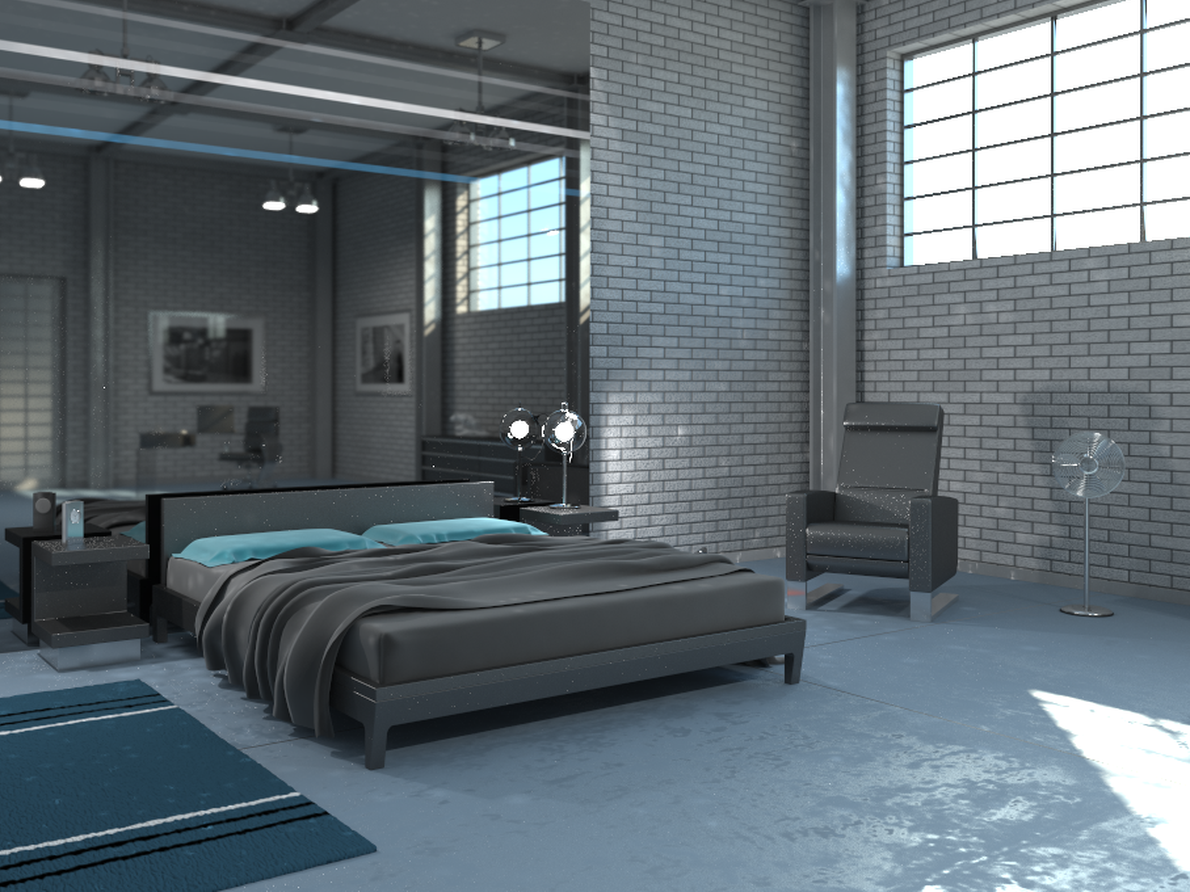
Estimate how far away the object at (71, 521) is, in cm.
505.7
